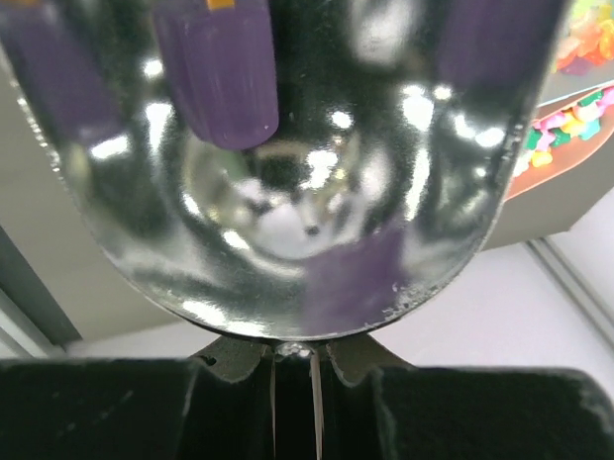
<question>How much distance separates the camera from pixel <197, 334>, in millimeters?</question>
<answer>about 477 millimeters</answer>
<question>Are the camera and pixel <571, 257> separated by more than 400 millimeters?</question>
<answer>yes</answer>
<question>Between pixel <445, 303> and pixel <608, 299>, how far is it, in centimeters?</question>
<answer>about 25.9 centimeters</answer>
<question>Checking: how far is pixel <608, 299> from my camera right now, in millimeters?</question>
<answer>about 584 millimeters</answer>
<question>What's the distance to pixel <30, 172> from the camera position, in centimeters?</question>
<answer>about 23.5 centimeters</answer>
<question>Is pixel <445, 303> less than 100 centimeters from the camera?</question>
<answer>yes</answer>
